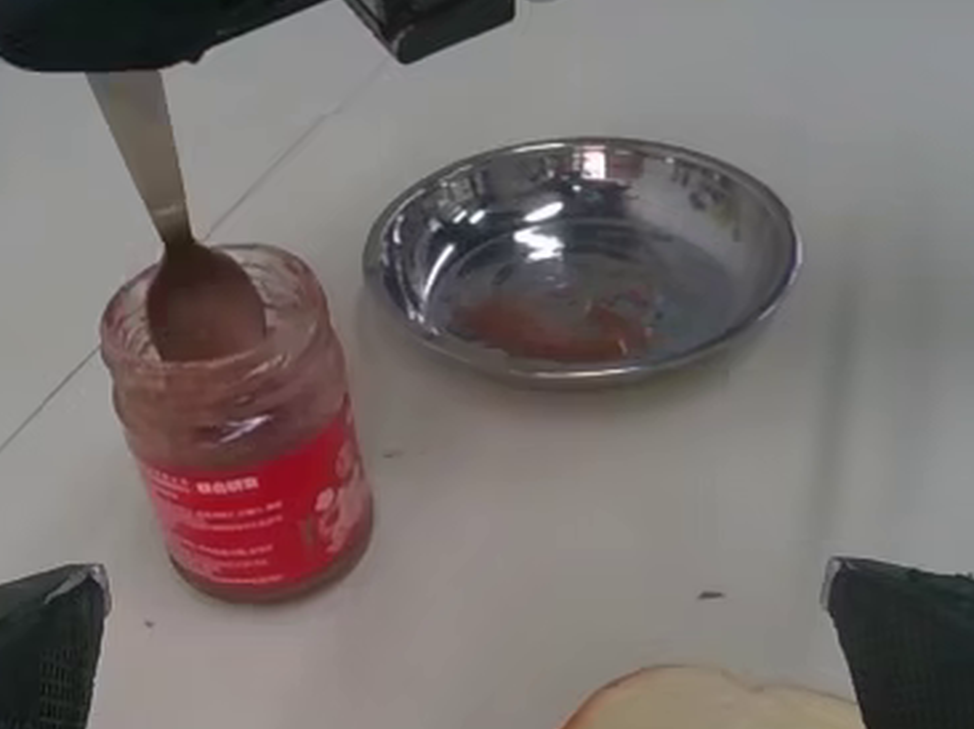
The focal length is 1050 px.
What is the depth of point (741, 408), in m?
0.31
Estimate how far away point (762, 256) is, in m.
0.34
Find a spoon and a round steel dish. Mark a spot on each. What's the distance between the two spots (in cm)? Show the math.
Spoon: pixel (206, 312), depth ≈ 23.5 cm
Round steel dish: pixel (568, 259), depth ≈ 36.7 cm
Gap in the image plane ≈ 11.3 cm
Depth gap = 36.7 - 23.5 = 13.2 cm
Total distance = √(gap in the image plane² + depth gap²) = √(11.3² + 13.2²) = 17.4 cm
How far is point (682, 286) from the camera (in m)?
0.35
